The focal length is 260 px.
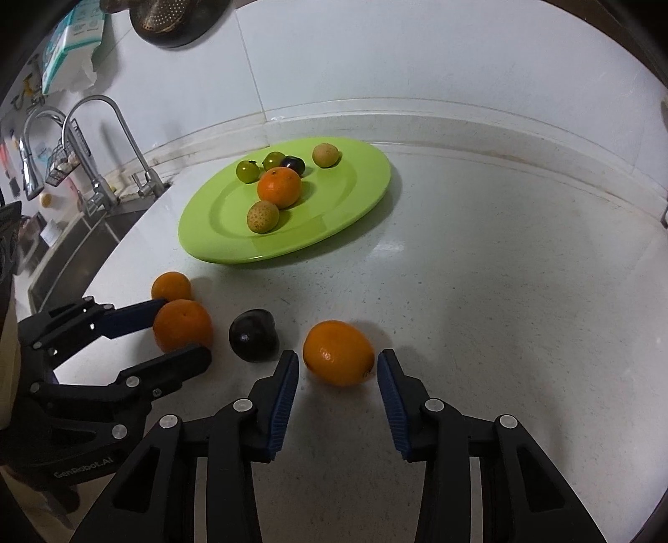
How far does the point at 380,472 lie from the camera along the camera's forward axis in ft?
0.316

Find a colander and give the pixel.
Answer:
[175,21]

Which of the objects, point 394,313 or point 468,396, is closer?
point 468,396

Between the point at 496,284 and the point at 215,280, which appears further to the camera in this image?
the point at 215,280

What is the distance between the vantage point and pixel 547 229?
168 millimetres

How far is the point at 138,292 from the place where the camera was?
0.655ft

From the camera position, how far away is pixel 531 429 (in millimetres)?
90

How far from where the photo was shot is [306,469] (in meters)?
0.102

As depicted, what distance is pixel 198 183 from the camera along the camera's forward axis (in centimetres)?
32.3

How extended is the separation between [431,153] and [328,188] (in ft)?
0.468

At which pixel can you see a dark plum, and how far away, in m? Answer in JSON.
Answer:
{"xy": [252, 334], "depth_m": 0.126}

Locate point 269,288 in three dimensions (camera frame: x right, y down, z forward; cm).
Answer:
(-4.7, 0.1, 17.4)

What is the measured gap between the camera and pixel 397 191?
22.2cm

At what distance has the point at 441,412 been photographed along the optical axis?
0.232ft

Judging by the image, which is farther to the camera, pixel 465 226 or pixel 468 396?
pixel 465 226

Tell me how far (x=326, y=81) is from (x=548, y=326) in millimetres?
350

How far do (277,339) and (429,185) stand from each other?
0.639ft

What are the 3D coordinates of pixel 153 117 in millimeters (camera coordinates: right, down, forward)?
(-364, -335, 327)

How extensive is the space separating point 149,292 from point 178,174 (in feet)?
1.036

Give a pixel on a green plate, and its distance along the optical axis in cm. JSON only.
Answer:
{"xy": [355, 200], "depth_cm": 19.4}
